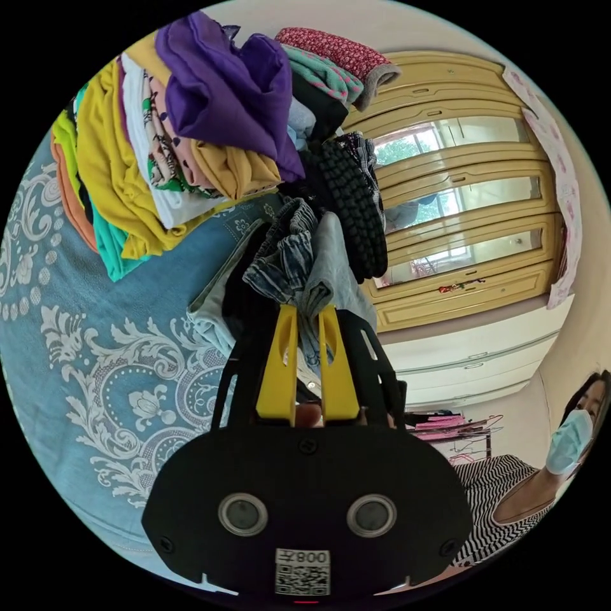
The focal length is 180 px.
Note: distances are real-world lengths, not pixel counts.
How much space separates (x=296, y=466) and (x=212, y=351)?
227mm

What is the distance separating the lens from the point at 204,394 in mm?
201

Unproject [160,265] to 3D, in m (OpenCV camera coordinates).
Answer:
(-0.193, -0.062, 0.181)

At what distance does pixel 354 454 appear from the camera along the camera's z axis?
0.044m

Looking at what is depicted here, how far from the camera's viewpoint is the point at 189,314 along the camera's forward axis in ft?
0.654

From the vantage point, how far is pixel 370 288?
4.183ft

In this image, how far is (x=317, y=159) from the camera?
14.07 inches

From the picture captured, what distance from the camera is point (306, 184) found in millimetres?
392

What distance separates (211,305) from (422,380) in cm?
235.8

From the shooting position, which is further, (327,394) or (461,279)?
(461,279)

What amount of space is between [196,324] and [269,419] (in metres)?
0.174

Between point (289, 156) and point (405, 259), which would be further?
point (405, 259)

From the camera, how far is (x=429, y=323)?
131.9cm

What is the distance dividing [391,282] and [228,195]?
1282 millimetres

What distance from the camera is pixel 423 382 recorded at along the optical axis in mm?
1847

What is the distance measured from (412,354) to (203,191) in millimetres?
1859

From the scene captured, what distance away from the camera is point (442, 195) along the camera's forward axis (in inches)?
26.73

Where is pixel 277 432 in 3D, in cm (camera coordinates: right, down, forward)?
(-1.0, 4.0, 5.1)

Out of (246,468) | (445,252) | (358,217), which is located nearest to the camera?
(246,468)

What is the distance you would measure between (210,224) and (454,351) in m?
1.930

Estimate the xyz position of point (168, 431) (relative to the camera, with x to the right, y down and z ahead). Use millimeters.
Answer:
(-168, 142, 145)

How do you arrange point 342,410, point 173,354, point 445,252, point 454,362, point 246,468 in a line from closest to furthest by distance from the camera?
point 246,468, point 342,410, point 173,354, point 445,252, point 454,362
